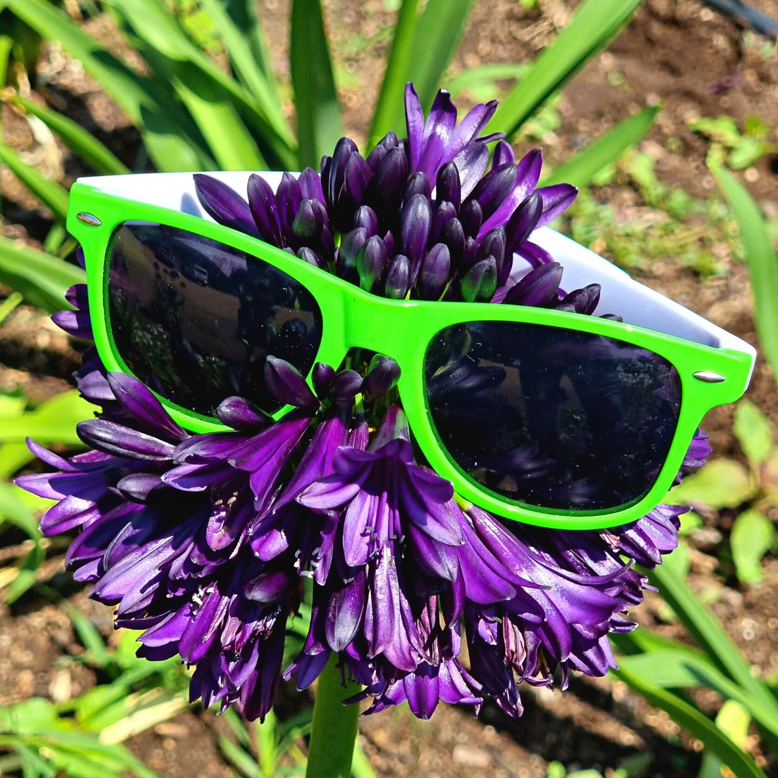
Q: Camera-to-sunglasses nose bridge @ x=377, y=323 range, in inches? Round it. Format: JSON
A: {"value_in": 10}
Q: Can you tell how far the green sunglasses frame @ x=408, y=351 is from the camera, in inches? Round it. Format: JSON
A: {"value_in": 10}
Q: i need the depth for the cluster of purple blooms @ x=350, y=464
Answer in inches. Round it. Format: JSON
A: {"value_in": 9}
